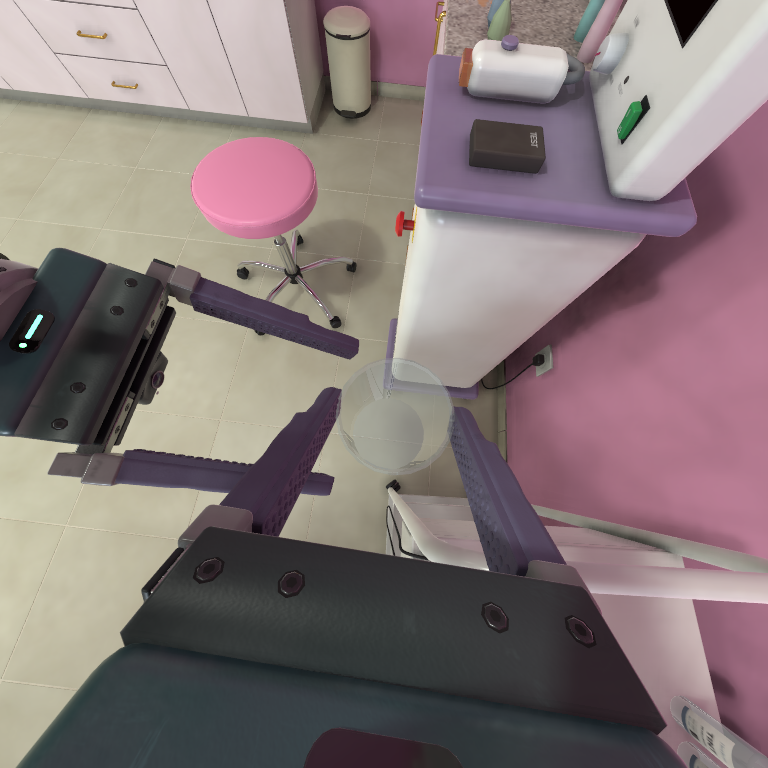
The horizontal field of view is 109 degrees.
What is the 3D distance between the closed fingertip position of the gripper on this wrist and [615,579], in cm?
23.5

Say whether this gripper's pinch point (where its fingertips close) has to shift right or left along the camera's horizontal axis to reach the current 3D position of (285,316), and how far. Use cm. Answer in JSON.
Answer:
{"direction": "left", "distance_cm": 6.8}

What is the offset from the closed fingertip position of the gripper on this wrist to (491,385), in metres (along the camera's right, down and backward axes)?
(0.484, -0.009, -1.072)

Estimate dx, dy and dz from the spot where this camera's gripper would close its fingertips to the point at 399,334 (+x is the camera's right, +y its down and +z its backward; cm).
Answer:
(3.7, -15.5, -59.4)

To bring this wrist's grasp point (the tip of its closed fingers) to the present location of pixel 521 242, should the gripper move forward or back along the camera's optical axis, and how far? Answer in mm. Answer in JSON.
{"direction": "forward", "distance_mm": 235}

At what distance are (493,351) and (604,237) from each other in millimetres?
381

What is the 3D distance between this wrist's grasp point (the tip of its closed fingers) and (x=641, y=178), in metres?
0.412

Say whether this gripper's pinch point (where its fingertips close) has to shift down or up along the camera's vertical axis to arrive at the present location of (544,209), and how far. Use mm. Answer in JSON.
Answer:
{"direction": "up", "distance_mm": 236}

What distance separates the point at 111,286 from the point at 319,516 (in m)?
1.096

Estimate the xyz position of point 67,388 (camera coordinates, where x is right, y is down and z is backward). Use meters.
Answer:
(-0.129, 0.002, -0.111)

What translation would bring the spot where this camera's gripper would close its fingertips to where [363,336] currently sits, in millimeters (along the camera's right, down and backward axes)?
(-105, -242, -1126)

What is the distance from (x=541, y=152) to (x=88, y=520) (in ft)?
5.543

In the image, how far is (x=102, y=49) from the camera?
138.9 centimetres

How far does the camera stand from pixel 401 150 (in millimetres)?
1680

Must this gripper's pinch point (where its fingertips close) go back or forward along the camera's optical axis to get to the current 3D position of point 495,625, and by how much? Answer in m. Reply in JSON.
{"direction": "back", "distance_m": 0.120}

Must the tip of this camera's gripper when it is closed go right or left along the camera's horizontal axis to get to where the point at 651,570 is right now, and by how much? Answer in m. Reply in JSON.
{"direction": "right", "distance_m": 0.216}

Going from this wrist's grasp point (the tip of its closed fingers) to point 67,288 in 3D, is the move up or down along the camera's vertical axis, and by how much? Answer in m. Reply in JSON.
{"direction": "up", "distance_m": 0.057}

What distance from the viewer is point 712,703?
0.324 m

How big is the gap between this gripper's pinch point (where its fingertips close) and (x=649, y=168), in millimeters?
410

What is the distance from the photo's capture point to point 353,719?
34 millimetres
